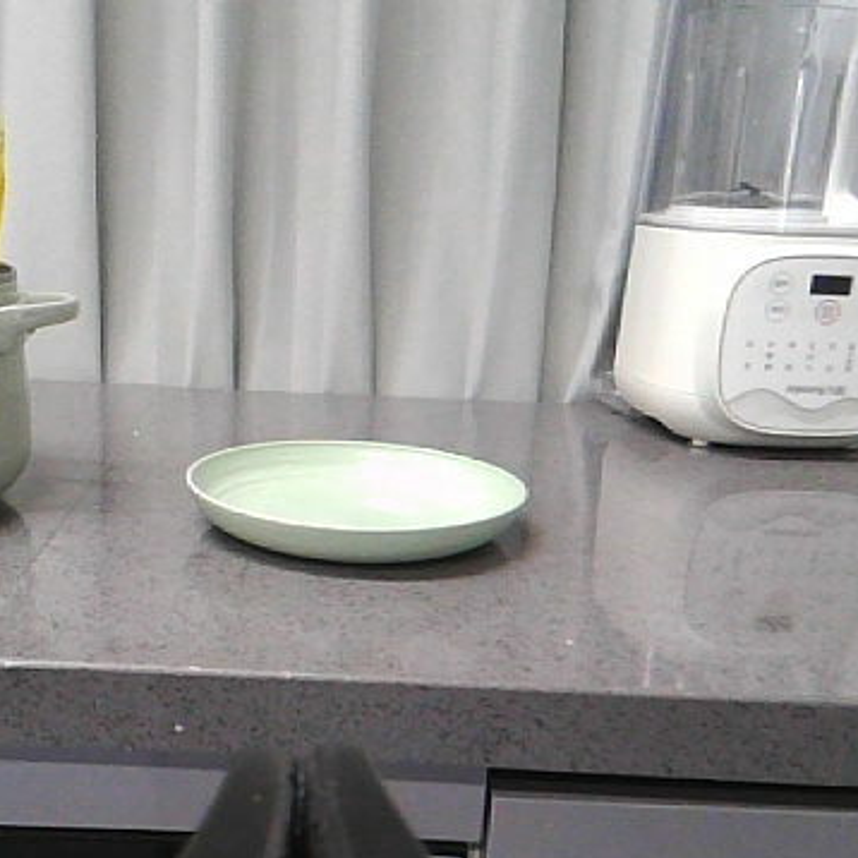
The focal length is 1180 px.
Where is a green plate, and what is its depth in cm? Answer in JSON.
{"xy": [358, 497], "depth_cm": 73.0}
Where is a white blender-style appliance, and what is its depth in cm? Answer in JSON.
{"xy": [780, 228], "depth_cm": 87.5}
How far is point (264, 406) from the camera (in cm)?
103.2
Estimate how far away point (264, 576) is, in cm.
60.8
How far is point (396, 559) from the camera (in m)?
0.618
